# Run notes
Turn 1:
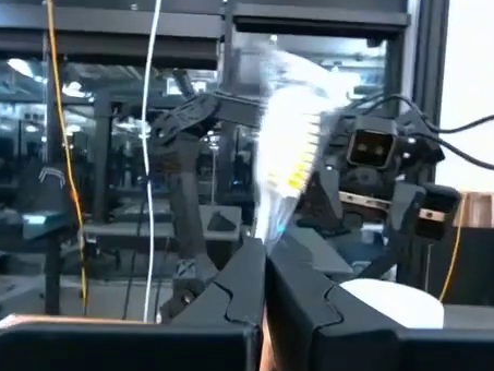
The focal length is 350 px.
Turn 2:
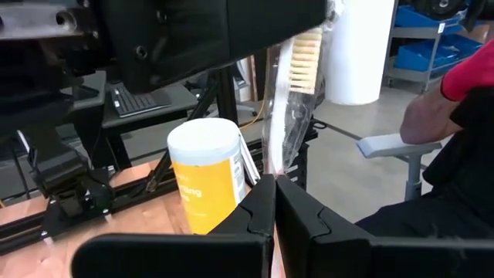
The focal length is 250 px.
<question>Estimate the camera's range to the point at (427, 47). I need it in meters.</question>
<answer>approximately 3.43 m</answer>
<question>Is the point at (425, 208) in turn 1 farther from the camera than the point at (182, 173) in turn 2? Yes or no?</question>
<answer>yes</answer>
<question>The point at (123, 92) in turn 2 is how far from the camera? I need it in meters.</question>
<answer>approximately 1.10 m</answer>
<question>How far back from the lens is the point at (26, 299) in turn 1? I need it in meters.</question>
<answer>approximately 2.77 m</answer>
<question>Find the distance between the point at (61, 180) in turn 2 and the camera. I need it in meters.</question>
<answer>approximately 0.45 m</answer>
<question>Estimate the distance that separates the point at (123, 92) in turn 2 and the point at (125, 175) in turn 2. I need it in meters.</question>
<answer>approximately 0.59 m</answer>
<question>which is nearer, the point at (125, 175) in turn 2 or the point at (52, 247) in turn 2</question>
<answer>the point at (52, 247) in turn 2</answer>
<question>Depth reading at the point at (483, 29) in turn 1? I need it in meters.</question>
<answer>approximately 2.17 m</answer>
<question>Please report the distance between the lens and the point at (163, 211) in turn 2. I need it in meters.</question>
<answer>approximately 0.55 m</answer>
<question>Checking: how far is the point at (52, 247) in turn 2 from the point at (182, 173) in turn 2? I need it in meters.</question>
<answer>approximately 0.36 m</answer>
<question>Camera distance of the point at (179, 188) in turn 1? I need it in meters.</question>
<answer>approximately 0.57 m</answer>
